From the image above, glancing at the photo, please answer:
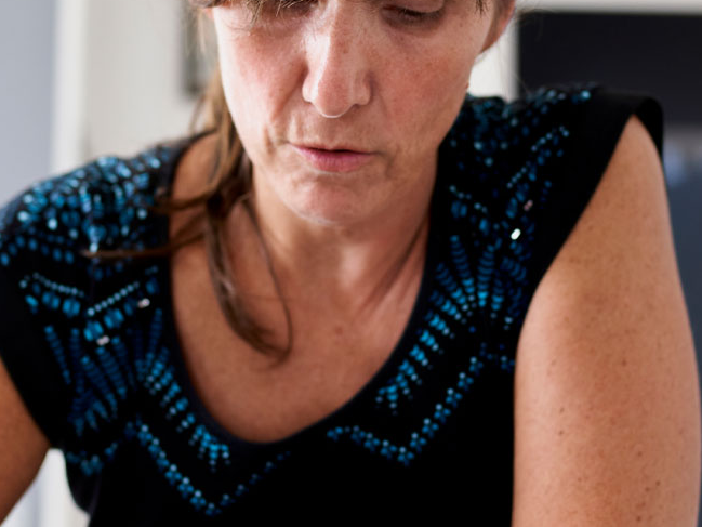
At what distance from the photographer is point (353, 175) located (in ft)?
3.77

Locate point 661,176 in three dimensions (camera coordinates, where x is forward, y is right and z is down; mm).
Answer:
(1309, 249, -70)

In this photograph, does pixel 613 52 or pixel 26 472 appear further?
pixel 613 52

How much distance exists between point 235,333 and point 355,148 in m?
0.22

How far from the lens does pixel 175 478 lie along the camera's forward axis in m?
1.23

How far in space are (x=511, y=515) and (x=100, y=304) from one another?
352 millimetres

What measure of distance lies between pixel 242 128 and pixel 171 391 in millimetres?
213

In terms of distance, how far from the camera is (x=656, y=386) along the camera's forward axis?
116 cm

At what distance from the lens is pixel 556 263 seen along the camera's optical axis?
3.98 feet

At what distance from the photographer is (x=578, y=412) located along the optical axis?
1.14m

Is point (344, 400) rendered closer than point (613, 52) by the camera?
Yes

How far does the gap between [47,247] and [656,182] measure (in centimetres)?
48

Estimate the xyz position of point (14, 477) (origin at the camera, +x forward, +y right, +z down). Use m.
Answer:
(1.24, -0.25, 0.16)

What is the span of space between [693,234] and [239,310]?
441 cm

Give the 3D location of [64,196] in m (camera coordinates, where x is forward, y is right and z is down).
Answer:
(1.28, -0.23, -0.05)

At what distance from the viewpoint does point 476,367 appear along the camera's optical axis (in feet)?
4.05

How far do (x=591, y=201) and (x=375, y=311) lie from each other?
0.19m

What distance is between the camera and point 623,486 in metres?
1.12

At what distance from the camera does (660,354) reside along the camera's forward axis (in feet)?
3.86

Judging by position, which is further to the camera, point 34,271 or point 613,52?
point 613,52

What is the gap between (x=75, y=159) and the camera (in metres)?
3.70
